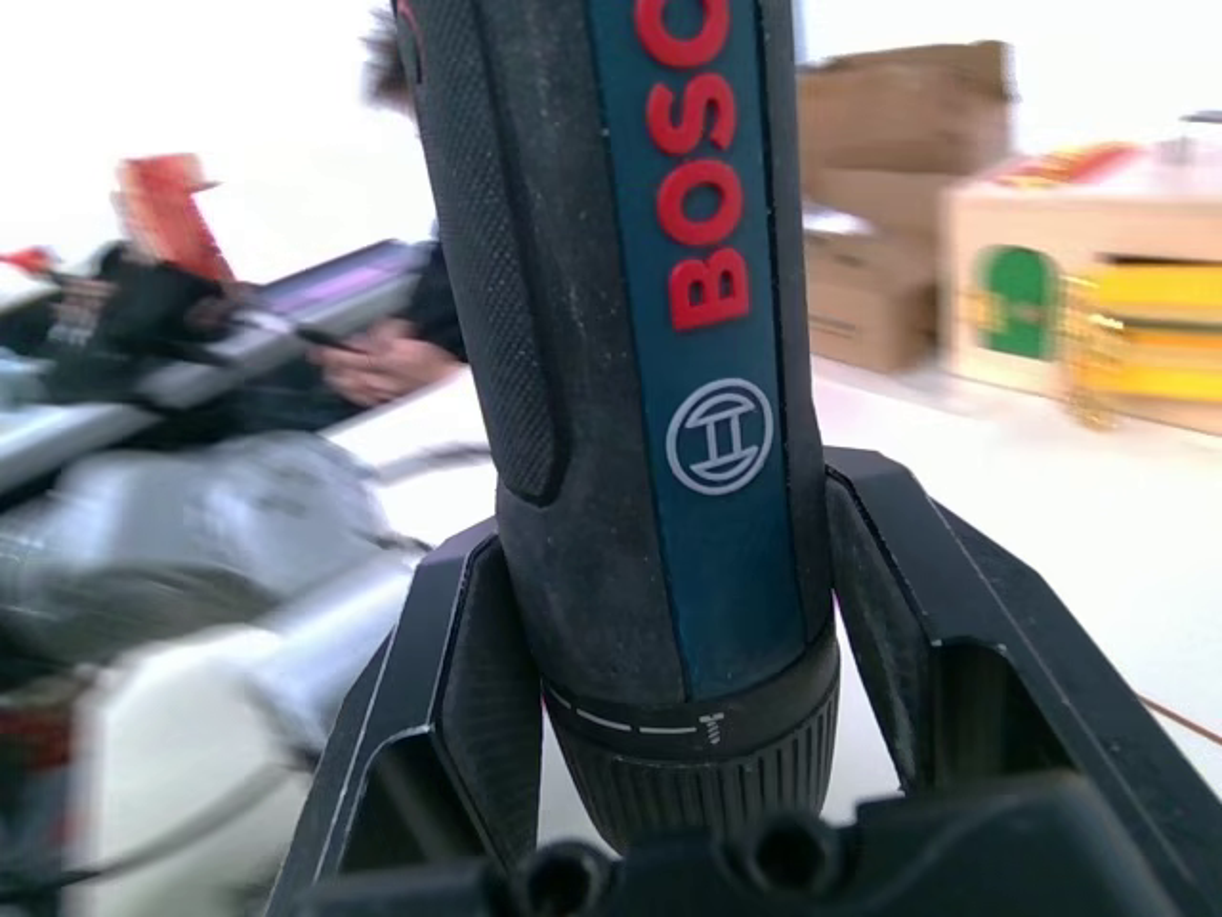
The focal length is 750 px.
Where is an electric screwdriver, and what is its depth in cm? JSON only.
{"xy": [613, 151], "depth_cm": 5.8}
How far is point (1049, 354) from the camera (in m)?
0.447
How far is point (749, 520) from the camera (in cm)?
7.2
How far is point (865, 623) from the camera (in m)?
0.077
